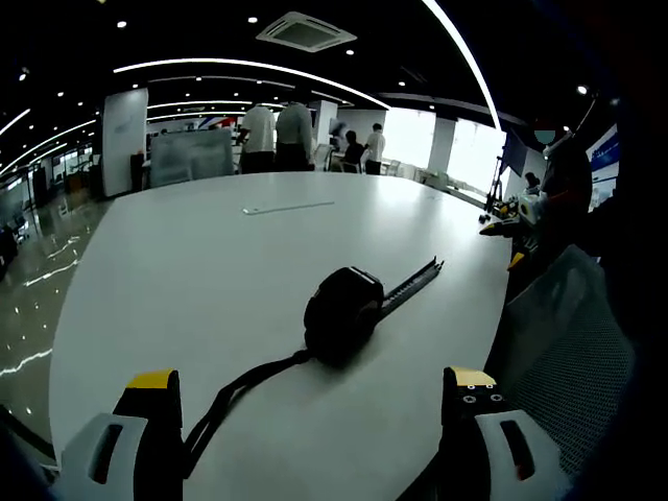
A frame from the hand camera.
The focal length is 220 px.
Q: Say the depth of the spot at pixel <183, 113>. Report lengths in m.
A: 4.665 metres
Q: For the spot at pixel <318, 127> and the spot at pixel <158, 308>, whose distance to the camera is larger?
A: The spot at pixel <318, 127>
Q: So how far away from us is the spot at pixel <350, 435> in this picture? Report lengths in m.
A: 0.143 metres
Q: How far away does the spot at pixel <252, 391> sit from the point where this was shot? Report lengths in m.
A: 0.167 metres
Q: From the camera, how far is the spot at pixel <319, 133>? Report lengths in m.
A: 6.026 metres
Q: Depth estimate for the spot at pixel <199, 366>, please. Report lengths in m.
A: 0.175 metres
